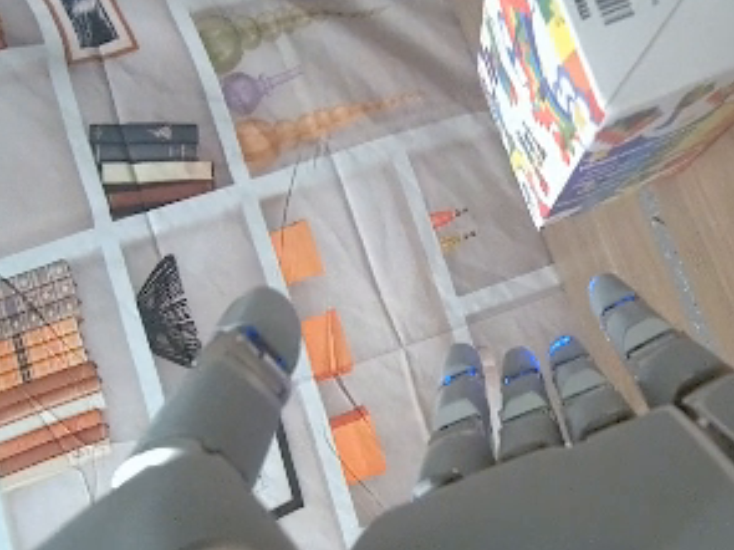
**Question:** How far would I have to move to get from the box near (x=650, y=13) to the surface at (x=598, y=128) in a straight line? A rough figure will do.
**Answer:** 3 cm.

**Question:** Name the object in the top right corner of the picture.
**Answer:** It is a white box with colourful printing on its sides.

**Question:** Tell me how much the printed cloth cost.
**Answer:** The photo doesn't show what the cloth cost, so I can't tell.

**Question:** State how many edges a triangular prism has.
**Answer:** A triangular prism has nine edges.

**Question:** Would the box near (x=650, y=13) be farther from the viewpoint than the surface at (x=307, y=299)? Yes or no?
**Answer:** No.

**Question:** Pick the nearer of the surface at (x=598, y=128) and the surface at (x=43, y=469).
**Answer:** The surface at (x=598, y=128).

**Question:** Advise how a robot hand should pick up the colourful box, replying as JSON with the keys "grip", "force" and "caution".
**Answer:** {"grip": "hold two opposite sides", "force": "gentle but firm", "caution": "avoid crushing the sides or catching the cloth while lifting"}

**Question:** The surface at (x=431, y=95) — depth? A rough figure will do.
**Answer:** 63 cm.

